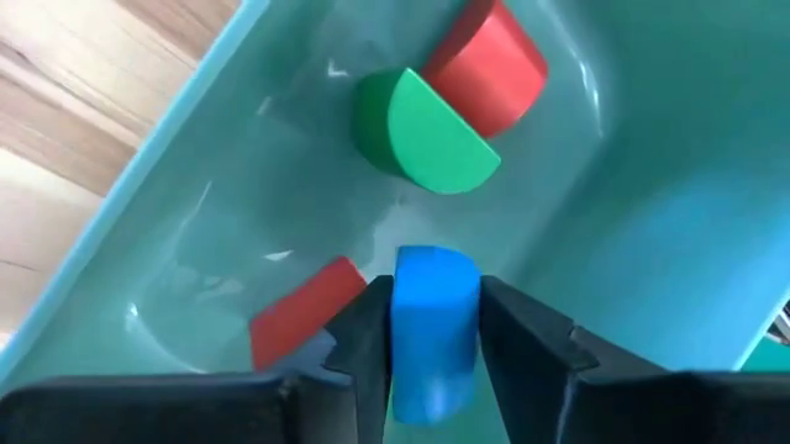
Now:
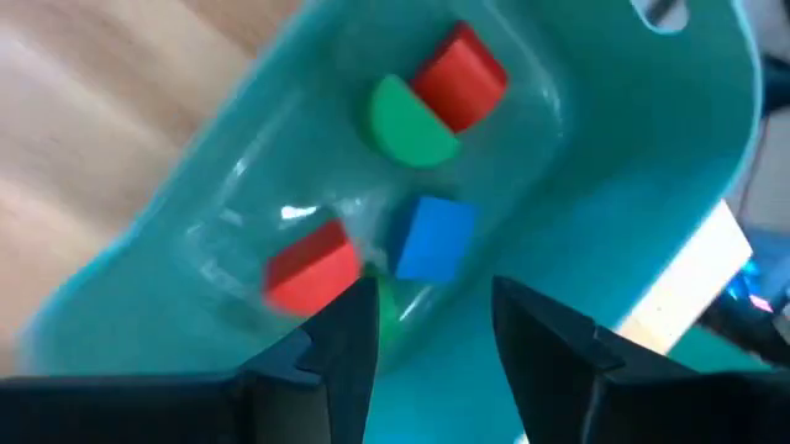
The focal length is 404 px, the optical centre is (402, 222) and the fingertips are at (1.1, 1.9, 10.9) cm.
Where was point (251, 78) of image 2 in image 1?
[197, 92]
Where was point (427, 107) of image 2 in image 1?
[450, 111]
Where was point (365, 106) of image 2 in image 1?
[362, 113]
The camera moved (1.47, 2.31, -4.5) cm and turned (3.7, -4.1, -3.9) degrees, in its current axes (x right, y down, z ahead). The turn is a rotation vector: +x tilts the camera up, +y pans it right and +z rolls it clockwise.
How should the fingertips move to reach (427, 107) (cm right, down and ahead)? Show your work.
In image 1: (450, 111)
Lens distortion: small
With the camera's turn undone = (450, 111) rotated by (-3.7, 4.1, 3.9) degrees = (485, 142)
Shift in x = 485 - 427 = 58 px
Pixels from centre = 485 - 402 = 83 px
Depth = (focal length * move right - pixels from centre * move ahead) / shift = (404 * 1.47 - 83 * (-4.5)) / 58 = (593.88 - (-373.5)) / 58 = 967.38 / 58 = 16.7 cm
Right of the camera = (x - centre x) * depth / focal length = (427 - 402) * 16.7 / 404 = 1.0 cm
Down from the camera = (y - centre y) * depth / focal length = (107 - 222) * 16.7 / 404 = -4.8 cm
Offset = (right, down, depth) - fingertips = (1.0, -4.8, 16.7) - (1.1, 1.9, 10.9) = (-0.1, -6.7, 5.8) cm
Between the fingers? no
